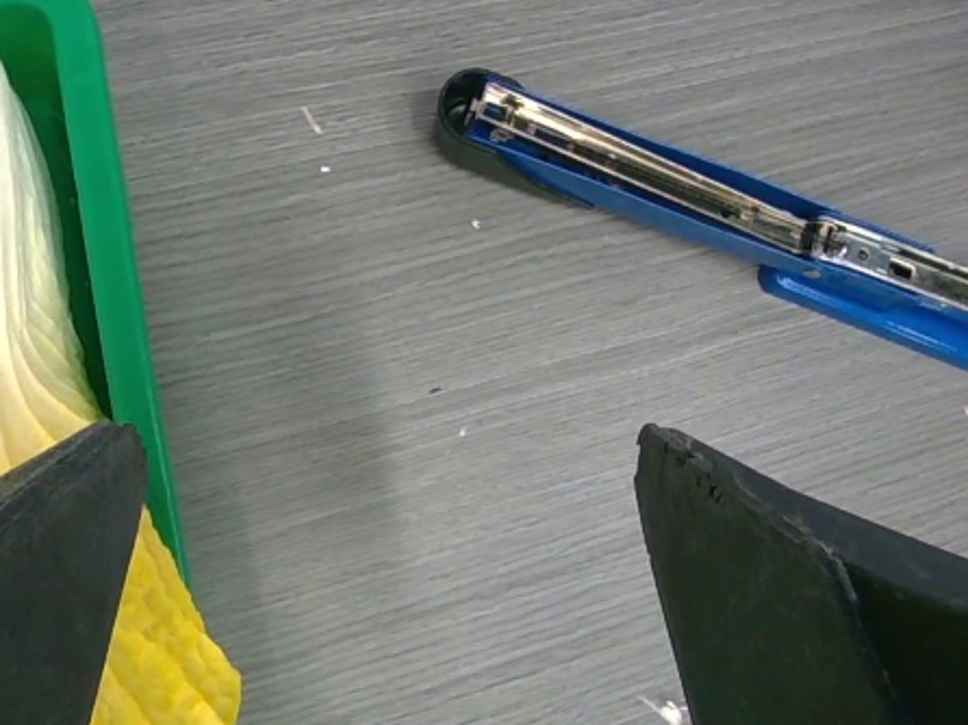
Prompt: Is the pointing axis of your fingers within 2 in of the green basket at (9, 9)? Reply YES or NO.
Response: NO

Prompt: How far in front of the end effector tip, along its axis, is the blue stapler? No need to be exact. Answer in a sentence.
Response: The approach depth from the fingertips to the blue stapler is about 5 in.

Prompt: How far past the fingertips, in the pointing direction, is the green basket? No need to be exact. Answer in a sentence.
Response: Moving straight along its axis, the tool tip reaches the level of the green basket after 5 in.

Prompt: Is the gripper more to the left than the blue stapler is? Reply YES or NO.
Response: YES

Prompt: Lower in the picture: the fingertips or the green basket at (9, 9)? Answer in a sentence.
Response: The fingertips are lower in the picture.

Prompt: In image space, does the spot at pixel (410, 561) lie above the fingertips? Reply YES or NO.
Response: NO.

